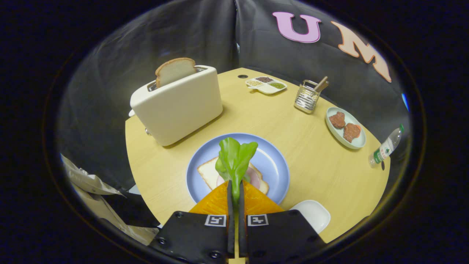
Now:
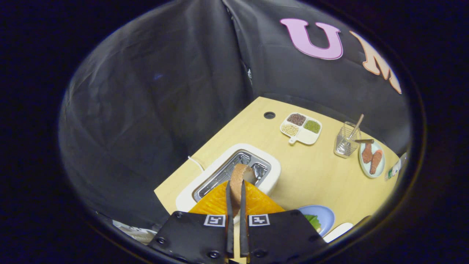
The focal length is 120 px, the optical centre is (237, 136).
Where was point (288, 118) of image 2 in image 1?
[257, 78]
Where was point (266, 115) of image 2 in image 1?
[239, 76]
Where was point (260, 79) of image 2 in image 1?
[246, 54]
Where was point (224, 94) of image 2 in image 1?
[212, 62]
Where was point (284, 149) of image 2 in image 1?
[243, 94]
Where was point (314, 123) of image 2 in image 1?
[280, 84]
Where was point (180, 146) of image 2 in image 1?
hidden
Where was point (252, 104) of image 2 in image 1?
[232, 70]
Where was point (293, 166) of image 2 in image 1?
[246, 105]
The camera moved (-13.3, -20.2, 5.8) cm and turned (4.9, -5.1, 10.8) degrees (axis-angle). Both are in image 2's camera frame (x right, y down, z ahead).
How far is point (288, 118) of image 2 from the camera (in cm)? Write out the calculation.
Match in image 1: (257, 78)
Lens distortion: too large to triangulate
Depth ≈ 46.6 cm
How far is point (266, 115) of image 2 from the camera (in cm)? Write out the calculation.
Match in image 1: (239, 76)
Lens distortion: too large to triangulate
Depth ≈ 54.1 cm
